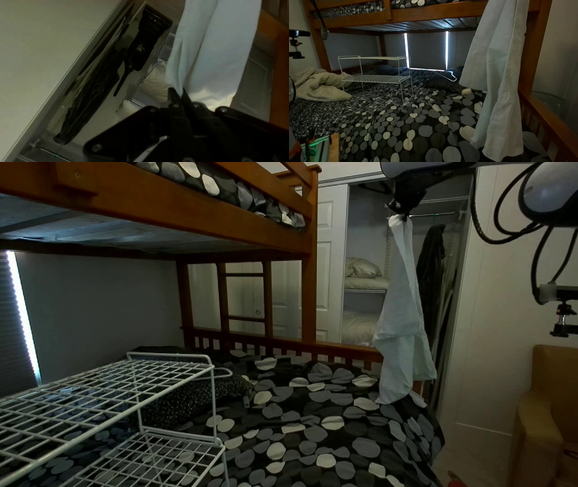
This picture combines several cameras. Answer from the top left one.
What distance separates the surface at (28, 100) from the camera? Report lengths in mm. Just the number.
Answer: 904
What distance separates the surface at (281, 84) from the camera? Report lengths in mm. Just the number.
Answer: 552
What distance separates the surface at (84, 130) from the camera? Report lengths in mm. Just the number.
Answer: 1459
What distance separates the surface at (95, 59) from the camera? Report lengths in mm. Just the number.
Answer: 1571
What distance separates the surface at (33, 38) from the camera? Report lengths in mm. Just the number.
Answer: 1006
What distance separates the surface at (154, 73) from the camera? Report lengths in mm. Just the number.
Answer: 1617
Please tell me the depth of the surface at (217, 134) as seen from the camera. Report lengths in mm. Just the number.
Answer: 89
